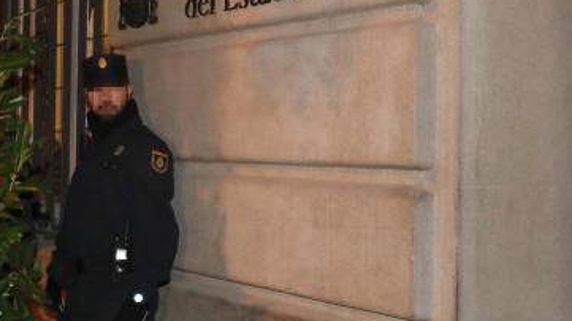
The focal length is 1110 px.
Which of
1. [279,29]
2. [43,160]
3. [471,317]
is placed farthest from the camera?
[43,160]

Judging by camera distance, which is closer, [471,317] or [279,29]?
[471,317]

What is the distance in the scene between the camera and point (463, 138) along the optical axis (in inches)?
164

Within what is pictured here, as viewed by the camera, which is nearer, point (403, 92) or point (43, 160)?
point (403, 92)

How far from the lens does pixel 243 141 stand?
5278 mm

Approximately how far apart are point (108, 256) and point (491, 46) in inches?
84.0

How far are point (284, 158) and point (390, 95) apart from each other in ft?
2.51

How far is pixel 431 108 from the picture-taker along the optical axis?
167 inches

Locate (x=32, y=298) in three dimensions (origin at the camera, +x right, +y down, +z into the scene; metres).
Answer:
(-0.92, 0.50, 3.99)

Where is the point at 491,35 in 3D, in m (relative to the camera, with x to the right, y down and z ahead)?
(0.76, -0.46, 4.21)

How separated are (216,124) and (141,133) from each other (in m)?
0.37

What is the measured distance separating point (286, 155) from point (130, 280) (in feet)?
3.20

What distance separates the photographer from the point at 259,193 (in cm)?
513

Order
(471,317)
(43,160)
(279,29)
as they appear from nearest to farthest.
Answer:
1. (471,317)
2. (279,29)
3. (43,160)

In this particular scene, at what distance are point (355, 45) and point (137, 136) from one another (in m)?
1.38

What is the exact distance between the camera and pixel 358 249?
451 centimetres

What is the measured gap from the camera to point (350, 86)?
15.1ft

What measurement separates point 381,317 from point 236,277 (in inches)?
41.9

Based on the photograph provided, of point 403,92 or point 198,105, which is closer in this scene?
point 403,92

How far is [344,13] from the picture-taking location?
465cm

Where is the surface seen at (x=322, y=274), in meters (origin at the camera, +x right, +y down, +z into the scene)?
(0.15, 0.48, 4.71)

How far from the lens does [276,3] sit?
5.04 meters

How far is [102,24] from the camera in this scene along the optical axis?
7.59m
